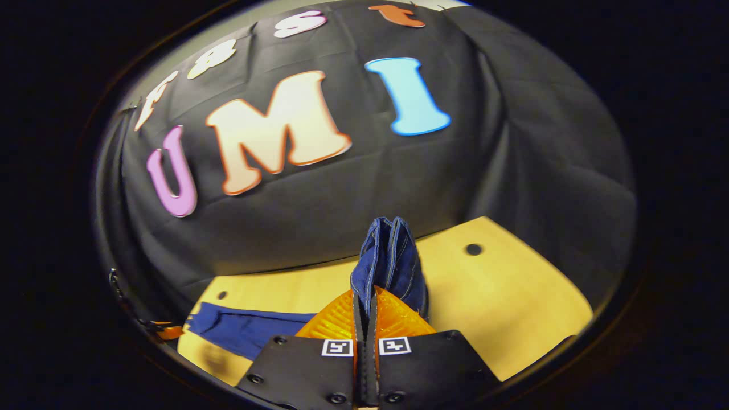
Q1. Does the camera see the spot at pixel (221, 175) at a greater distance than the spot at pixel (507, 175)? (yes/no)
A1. No.

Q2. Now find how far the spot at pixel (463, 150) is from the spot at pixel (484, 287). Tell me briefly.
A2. Around 33.2 cm, point to point.

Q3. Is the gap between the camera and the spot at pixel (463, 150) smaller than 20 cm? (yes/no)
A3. No.

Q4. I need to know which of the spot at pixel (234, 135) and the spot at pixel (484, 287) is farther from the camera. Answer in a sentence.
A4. The spot at pixel (234, 135), it's more distant.

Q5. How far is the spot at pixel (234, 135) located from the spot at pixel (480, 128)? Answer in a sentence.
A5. It's about 57.8 cm.

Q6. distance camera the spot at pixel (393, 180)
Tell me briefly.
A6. Depth: 37.0 cm.

